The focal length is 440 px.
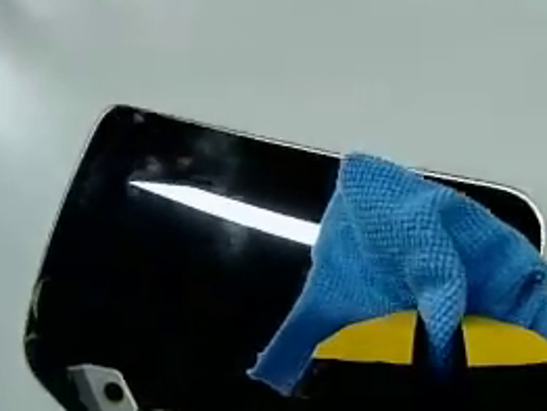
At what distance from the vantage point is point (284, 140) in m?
0.181

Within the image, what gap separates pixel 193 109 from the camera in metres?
0.214

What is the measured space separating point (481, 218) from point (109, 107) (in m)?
0.218

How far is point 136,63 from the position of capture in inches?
9.93

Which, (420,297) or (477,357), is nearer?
(477,357)

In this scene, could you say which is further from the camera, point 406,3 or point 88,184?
point 88,184

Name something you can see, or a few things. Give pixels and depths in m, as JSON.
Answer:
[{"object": "cloth", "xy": [412, 259], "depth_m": 0.109}]

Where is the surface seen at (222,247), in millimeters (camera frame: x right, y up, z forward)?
(-21, -17, 175)

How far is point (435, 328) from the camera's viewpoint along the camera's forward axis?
3.94 inches

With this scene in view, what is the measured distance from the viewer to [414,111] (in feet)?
0.529

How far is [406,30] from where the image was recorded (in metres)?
0.175

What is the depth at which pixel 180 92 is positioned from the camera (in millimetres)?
223

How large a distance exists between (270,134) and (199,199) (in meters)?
0.041

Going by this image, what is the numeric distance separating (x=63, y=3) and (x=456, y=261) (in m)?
0.398

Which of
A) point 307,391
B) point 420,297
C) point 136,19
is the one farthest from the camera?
point 136,19

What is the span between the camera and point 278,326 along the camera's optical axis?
0.154 meters

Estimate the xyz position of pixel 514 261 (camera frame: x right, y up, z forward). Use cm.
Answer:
(6.4, -1.8, 10.7)

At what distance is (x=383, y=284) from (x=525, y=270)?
4.0cm
